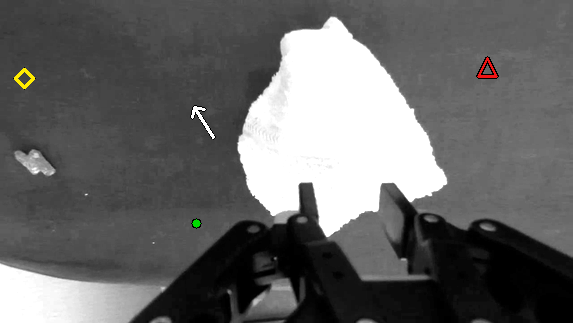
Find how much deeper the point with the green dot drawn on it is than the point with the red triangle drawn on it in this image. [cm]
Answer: around 8cm
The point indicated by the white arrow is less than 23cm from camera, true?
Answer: no
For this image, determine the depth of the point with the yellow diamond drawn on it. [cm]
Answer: around 33cm
